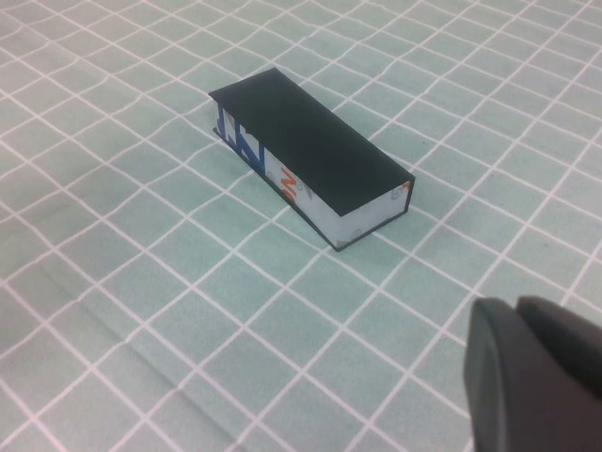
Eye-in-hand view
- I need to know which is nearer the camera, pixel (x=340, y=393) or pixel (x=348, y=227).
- It looks like pixel (x=340, y=393) is nearer.
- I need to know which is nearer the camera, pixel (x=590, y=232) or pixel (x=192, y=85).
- It looks like pixel (x=590, y=232) is nearer.
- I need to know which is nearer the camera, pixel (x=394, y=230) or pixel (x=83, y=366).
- It looks like pixel (x=83, y=366) is nearer.
